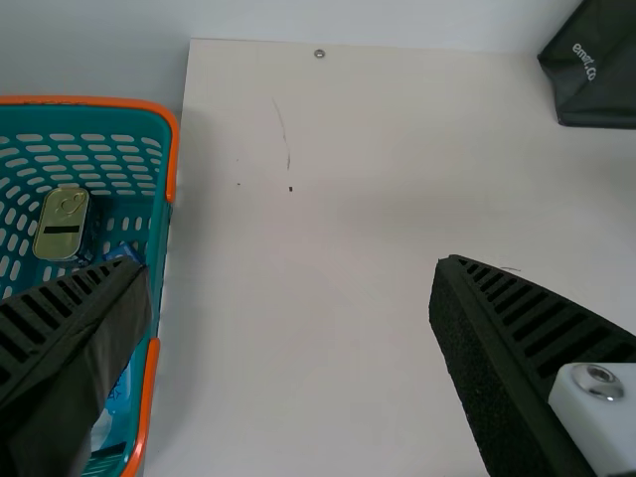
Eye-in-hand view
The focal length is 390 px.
With the teal basket at column 158, row 200 set to zero depth, the gold-lidded tin at column 61, row 225 sits at 5.6 inches.
Relative to the camera, the point at column 271, row 138 is deeper than the point at column 471, row 299 by 14.2 inches.
Between the point at column 558, row 440 and the point at column 156, row 17, the lens is nearest to the point at column 558, row 440.
The point at column 194, row 61 is at a depth of 19.1 inches.
Of the two, the point at column 201, row 175 and the point at column 567, row 19, the farther is the point at column 567, row 19.
The straight-line distance between the teal basket at column 158, row 200 and the gold-lidded tin at column 61, row 225 is 9.1 inches.
